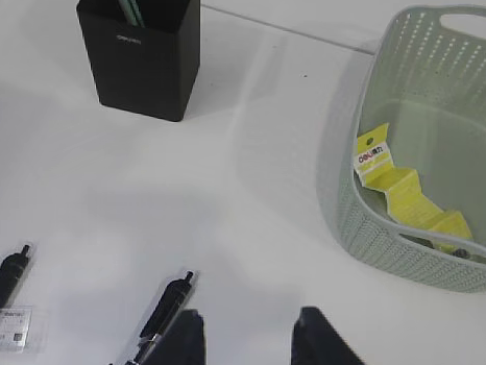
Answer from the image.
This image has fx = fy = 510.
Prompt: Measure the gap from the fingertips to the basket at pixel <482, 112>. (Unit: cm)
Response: About 41.9 cm.

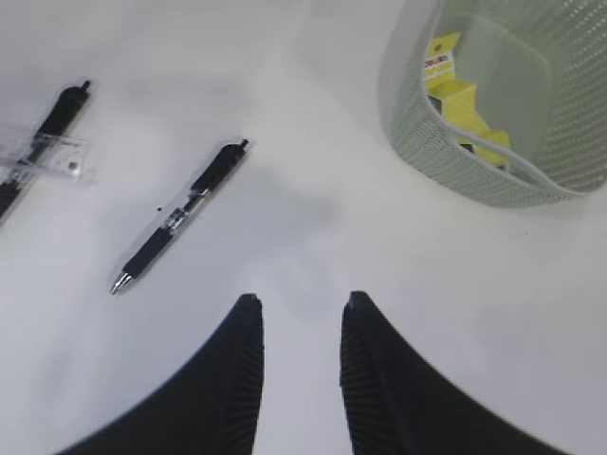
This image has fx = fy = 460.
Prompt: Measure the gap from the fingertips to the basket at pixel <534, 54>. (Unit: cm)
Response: About 42.6 cm.

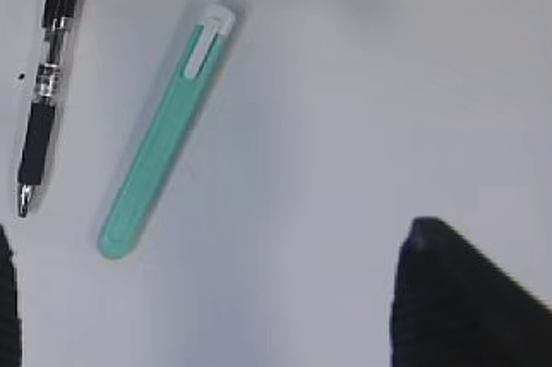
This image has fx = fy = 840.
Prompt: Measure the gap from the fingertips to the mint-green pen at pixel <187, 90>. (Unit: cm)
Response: About 26.3 cm.

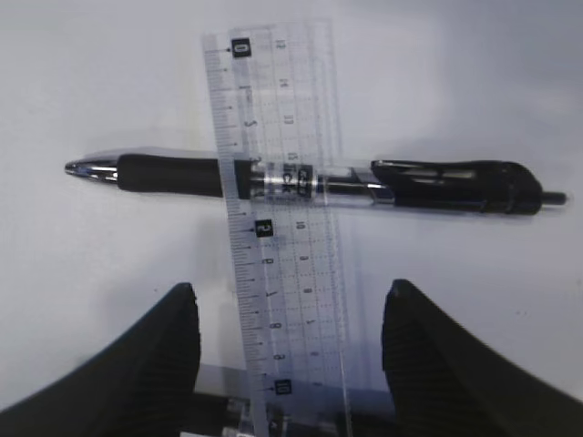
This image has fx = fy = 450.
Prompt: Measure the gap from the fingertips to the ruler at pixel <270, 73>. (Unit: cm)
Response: About 6.2 cm.

